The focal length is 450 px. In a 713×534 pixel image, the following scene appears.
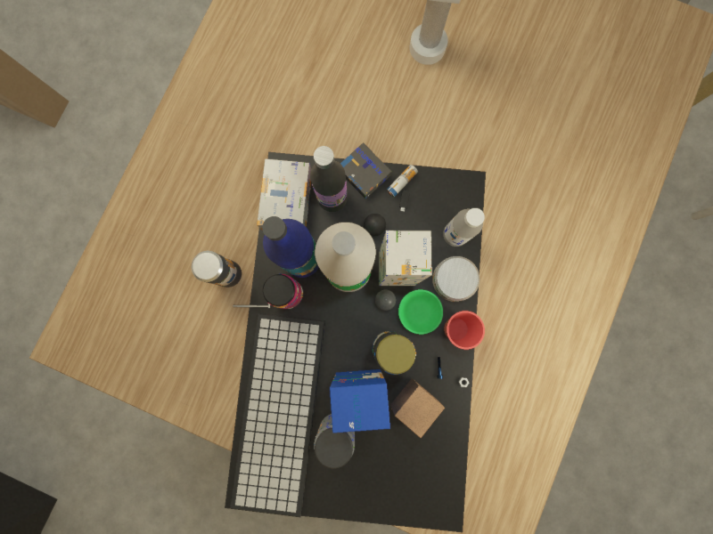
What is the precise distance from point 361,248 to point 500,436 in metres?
0.493

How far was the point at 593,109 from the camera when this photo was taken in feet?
3.039

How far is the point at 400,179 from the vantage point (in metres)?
0.888

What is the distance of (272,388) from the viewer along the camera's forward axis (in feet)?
2.775

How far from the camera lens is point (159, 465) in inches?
62.80

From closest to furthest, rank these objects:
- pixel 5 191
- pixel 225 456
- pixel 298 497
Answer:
pixel 298 497 < pixel 225 456 < pixel 5 191

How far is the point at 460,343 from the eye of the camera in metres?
0.826

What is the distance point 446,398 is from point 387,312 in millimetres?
197

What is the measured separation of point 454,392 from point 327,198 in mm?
435

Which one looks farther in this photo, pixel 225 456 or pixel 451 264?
pixel 225 456

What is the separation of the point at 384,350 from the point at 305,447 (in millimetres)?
266

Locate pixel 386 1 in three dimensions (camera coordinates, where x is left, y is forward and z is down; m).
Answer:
(-0.063, 0.956, -0.562)

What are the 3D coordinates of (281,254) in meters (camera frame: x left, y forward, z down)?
(0.112, 0.673, -0.018)

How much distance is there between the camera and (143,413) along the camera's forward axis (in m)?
1.616

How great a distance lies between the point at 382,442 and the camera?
850mm

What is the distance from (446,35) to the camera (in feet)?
2.994

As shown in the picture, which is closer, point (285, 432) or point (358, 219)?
point (285, 432)

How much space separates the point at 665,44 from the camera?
0.942 m

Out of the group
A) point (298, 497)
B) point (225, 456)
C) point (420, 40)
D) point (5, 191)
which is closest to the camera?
point (298, 497)

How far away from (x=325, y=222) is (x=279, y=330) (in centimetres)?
22.9

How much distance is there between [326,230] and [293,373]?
32.9cm

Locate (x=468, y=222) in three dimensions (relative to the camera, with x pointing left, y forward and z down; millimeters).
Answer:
(-185, 749, -73)

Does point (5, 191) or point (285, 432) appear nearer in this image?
point (285, 432)
